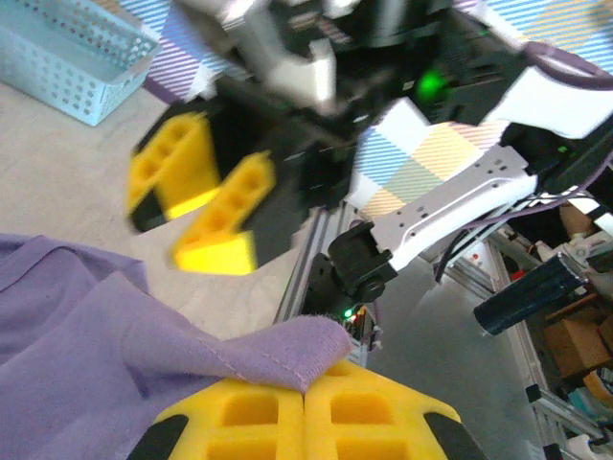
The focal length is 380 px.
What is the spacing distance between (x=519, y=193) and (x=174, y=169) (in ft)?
1.323

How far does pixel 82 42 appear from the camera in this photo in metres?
0.660

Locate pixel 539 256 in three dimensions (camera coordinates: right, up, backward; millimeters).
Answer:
(803, -84, -1255)

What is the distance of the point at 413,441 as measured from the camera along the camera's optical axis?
0.057 metres

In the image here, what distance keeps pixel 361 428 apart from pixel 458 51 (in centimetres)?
24.3

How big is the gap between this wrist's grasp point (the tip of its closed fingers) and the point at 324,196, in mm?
121

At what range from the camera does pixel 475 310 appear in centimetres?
80.7

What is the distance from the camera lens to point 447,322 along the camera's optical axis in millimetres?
727

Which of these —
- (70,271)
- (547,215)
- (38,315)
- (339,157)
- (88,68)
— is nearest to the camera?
(339,157)

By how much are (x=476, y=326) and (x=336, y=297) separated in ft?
1.404

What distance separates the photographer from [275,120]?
18.0 centimetres

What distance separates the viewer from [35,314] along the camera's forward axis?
32.5 centimetres

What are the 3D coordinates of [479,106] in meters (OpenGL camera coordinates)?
(0.122, 0.085, -0.256)

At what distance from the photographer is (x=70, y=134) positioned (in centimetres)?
52.4

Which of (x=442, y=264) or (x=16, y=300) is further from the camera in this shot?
(x=442, y=264)

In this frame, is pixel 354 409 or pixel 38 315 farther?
pixel 38 315

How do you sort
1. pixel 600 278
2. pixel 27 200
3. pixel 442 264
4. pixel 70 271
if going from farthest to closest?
pixel 600 278 > pixel 442 264 > pixel 27 200 > pixel 70 271

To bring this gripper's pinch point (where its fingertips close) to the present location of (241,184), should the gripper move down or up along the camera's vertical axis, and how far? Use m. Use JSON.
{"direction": "up", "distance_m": 0.057}

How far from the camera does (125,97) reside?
0.635 m

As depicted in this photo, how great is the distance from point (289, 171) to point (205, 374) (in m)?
0.102

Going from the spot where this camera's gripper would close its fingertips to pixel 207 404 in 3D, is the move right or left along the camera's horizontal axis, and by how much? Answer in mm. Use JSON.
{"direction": "left", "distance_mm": 18}

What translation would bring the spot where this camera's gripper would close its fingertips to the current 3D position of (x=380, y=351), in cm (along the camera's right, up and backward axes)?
(12.1, -14.8, -48.2)

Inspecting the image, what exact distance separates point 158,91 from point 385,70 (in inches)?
26.27

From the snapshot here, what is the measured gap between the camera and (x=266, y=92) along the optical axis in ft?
0.608

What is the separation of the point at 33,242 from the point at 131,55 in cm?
45.2

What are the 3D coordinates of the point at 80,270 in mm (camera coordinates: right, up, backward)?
(-214, -38, -363)

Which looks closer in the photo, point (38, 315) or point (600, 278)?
point (38, 315)
